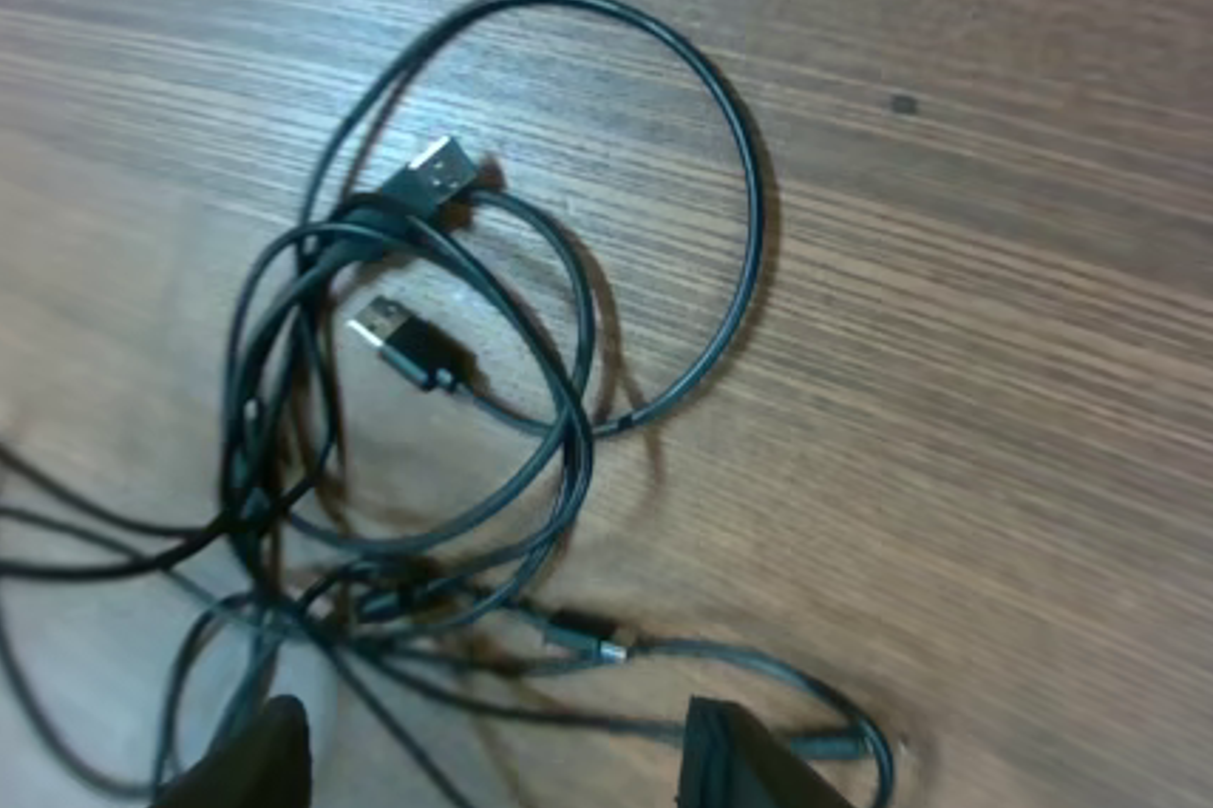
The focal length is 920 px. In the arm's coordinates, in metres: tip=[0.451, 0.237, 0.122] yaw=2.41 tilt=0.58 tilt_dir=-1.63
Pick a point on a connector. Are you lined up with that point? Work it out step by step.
Connector: at (415, 347)
Where the gripper would land: (718, 564)
Offset right in the image ≈ -0.076 m
Offset up in the image ≈ 0.052 m
Image right, in the arm's axes = (cos(yaw), sin(yaw)) = (cos(2.41), sin(2.41)) = (-0.744, 0.668)
Image up, in the arm's axes = (-sin(yaw), cos(yaw)) = (-0.668, -0.744)
Move = offset right × image right + offset up × image up = -0.076 × (-0.744, 0.668) + 0.052 × (-0.668, -0.744) = (0.022, -0.089) m
Target = tip + move = (0.451, 0.237) + (0.022, -0.089) = (0.473, 0.148) m
Length of the move = √(0.022² + (-0.089)²) = 0.092 m
Lined up (within 0.02 m)? 0.092 ≥ 0.02, so no
